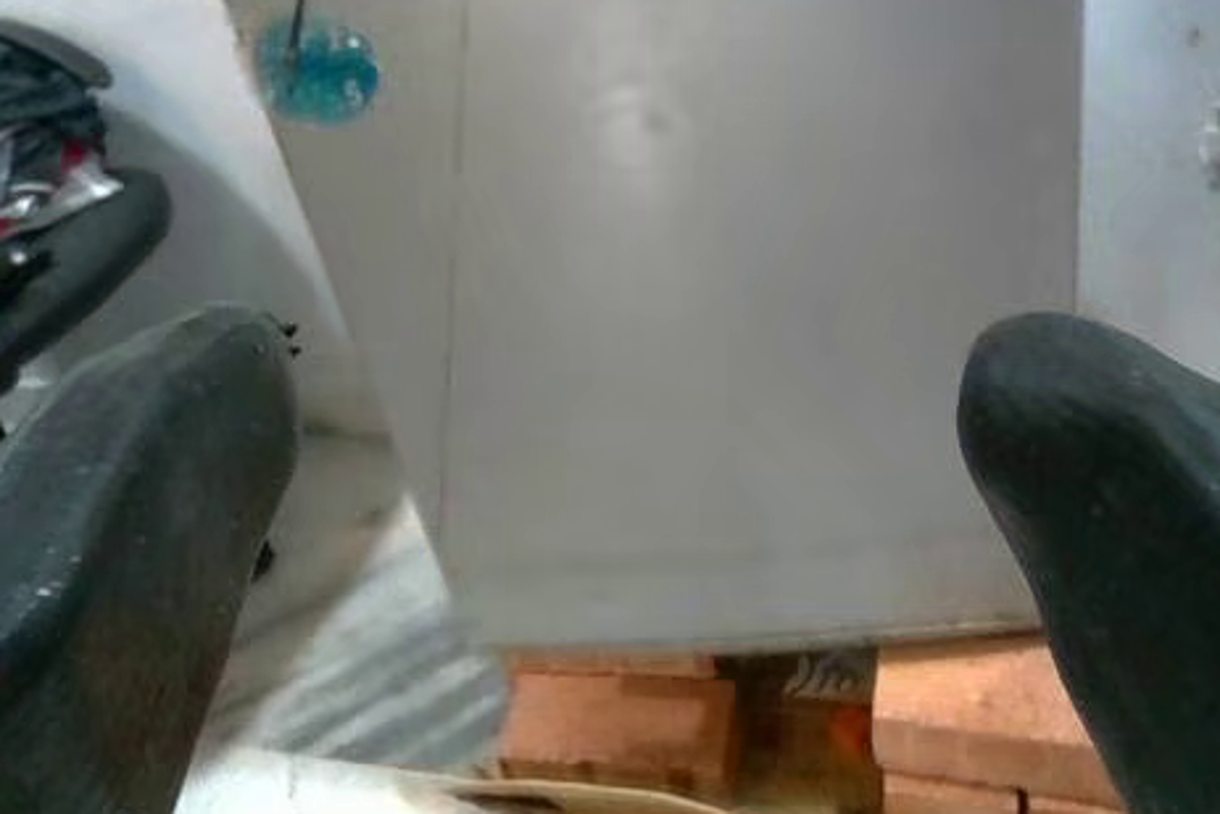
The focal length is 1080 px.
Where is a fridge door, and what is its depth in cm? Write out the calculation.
Pixel: (752, 143)
Edge pixels: (285, 159), (1081, 159)
Size in pixels = 1081 − 285 = 796 px
Real size ≈ 47.5 cm
Depth = focal length × real size / size in pixels = 1080 × 47.5 / 796 = 64.4 cm
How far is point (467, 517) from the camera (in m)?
0.835
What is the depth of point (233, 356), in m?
0.086
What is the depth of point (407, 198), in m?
0.694
